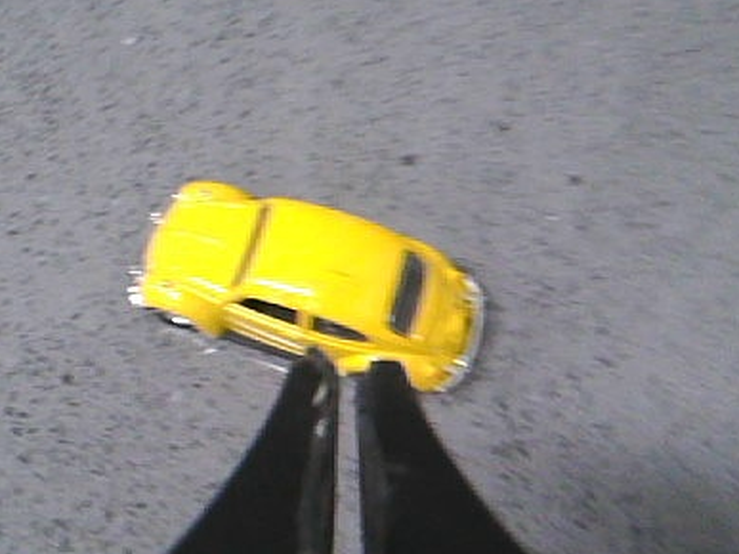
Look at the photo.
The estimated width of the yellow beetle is 0.046 meters.
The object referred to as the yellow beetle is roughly 0.110 meters long.
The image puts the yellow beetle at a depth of 0.278 meters.
